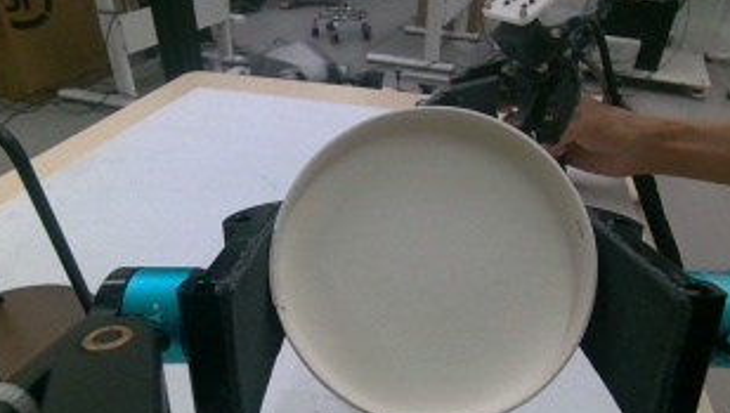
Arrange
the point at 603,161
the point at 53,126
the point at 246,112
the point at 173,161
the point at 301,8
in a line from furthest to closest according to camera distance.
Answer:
the point at 301,8
the point at 53,126
the point at 246,112
the point at 173,161
the point at 603,161

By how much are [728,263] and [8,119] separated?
2.649 metres

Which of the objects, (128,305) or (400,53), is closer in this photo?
(128,305)

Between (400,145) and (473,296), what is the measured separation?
0.098ft

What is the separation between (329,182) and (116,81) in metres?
2.391

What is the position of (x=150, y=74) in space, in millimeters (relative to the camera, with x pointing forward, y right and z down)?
(2461, -1003, -615)

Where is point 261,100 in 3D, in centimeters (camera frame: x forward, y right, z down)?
(63.0, -12.5, -12.7)

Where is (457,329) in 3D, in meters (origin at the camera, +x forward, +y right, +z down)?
(0.088, 0.016, 0.021)

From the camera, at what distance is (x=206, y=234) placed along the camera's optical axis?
1.270 ft

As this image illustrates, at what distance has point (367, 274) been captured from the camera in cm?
9.1

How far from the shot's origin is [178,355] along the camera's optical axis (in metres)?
0.080

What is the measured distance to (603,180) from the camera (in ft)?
1.563

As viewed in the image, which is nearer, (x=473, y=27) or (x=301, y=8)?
(x=473, y=27)

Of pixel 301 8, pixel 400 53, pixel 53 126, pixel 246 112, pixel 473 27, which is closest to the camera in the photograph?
pixel 246 112

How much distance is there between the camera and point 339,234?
9.2 cm

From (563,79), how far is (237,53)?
2.670m

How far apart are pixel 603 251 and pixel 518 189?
19mm

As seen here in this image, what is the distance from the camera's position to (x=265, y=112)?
60.2cm

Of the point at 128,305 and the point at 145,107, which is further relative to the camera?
the point at 145,107

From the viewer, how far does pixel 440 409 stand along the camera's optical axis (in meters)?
0.084

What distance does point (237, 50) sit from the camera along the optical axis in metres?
2.838

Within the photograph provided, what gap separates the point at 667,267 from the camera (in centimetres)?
7.7
